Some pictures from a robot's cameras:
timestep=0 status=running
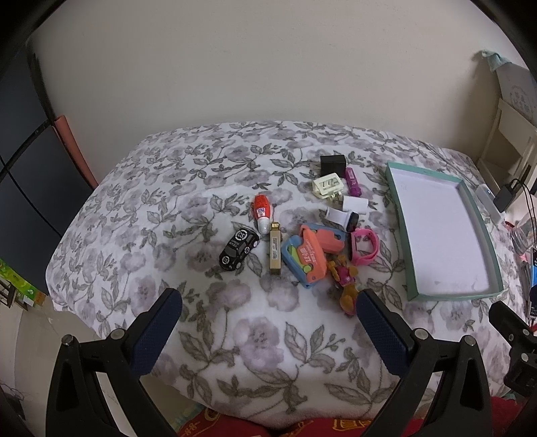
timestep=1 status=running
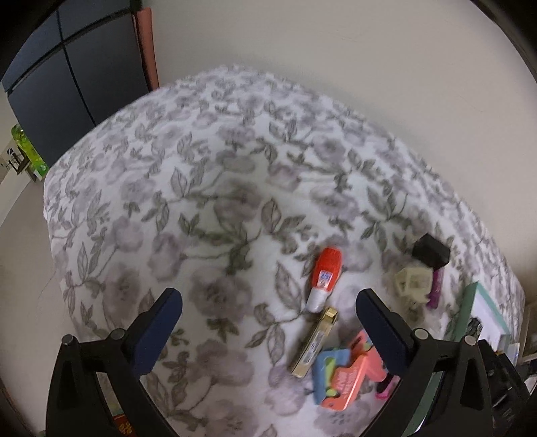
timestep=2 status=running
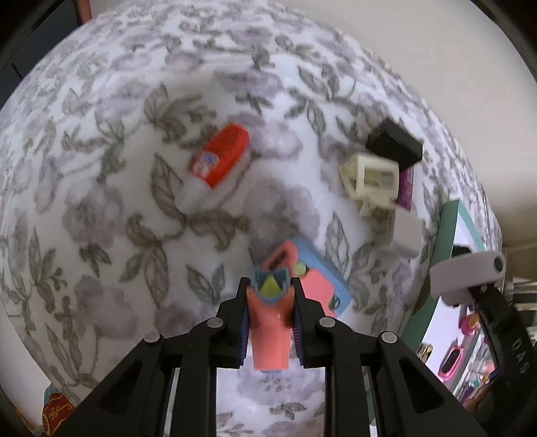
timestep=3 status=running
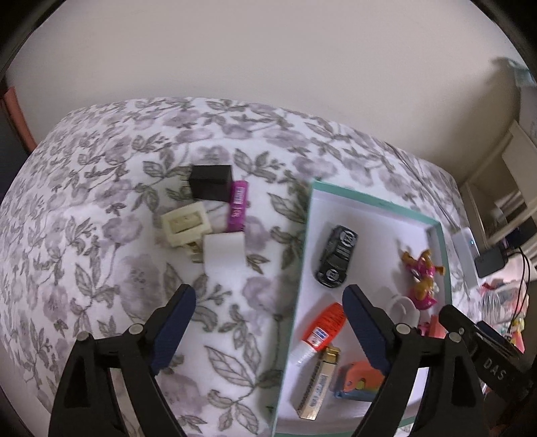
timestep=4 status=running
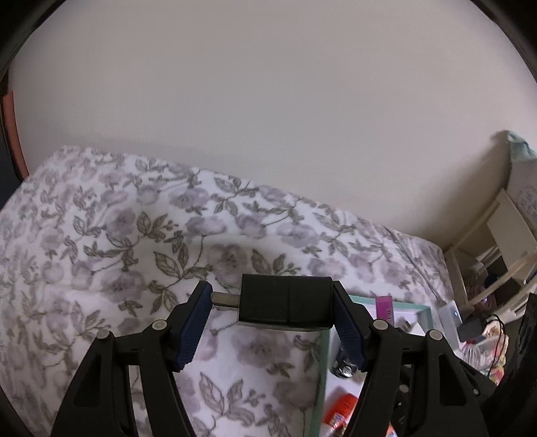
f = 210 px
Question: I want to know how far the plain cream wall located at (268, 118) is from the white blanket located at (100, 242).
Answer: ~371 mm

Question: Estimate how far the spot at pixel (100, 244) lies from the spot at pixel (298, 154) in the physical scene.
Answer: ~399 mm

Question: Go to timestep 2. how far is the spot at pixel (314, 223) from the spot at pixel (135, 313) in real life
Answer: ~157 mm

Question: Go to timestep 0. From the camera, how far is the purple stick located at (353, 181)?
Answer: ~373 mm

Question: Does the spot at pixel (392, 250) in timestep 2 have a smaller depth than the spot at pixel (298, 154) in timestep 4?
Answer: yes

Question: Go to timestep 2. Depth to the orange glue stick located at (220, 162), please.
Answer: ~133 mm

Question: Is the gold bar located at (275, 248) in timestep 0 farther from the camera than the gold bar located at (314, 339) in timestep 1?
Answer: yes

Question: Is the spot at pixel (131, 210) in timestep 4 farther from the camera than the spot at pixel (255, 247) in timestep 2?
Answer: yes

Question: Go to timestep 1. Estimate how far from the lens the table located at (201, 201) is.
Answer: ~268 mm

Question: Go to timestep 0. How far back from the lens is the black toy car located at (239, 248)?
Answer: ~297 mm

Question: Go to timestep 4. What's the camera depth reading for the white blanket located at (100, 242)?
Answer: ~259 mm

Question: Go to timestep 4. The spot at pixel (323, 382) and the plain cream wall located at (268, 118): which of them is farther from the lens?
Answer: the plain cream wall located at (268, 118)

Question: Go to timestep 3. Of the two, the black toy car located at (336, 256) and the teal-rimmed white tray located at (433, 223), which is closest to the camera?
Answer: the black toy car

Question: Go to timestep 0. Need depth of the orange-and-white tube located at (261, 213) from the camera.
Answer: ~337 mm

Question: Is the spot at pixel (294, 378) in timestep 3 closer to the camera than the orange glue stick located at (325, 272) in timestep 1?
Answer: yes

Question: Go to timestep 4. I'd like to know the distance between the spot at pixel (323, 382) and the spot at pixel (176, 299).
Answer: ~216 mm

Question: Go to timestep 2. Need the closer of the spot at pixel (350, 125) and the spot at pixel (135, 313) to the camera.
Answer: the spot at pixel (135, 313)

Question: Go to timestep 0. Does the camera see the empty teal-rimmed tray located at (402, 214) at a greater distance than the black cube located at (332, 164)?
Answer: no

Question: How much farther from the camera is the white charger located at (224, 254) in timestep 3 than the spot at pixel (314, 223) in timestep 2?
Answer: 37 mm

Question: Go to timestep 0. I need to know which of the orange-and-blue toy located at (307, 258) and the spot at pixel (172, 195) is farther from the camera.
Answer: the spot at pixel (172, 195)

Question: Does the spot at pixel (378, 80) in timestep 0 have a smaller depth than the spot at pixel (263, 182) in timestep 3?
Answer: no

